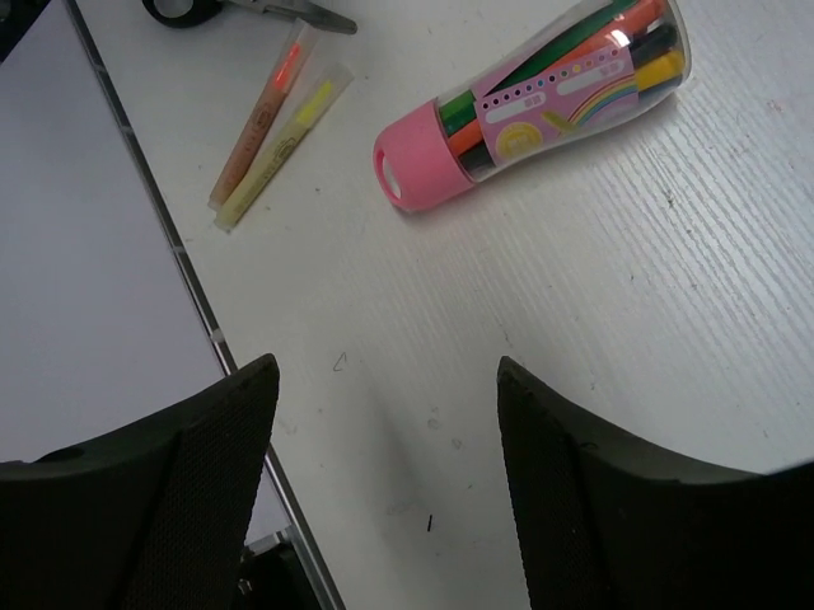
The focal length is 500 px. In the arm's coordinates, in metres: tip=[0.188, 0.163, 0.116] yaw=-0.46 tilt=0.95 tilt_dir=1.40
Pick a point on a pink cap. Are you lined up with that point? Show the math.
Pink cap: pixel (420, 172)
Going straight down, the gripper lands at: (474, 347)
Error right in the picture ≈ -0.015 m
Error up in the picture ≈ 0.077 m
Picture right, in the arm's axes = (cos(yaw), sin(yaw)) = (cos(-0.46), sin(-0.46)) = (0.896, -0.444)
Picture up, in the arm's axes = (-sin(yaw), cos(yaw)) = (0.444, 0.896)
Move = error right * picture right + error up * picture up = -0.015 * (0.896, -0.444) + 0.077 * (0.444, 0.896) = (0.021, 0.076) m
Target = tip + move = (0.188, 0.163) + (0.021, 0.076) = (0.209, 0.239) m
Distance to move = sqrt(0.021^2 + 0.076^2) = 0.079 m
Lined up (within 0.02 m)? 0.079 >= 0.02, so no
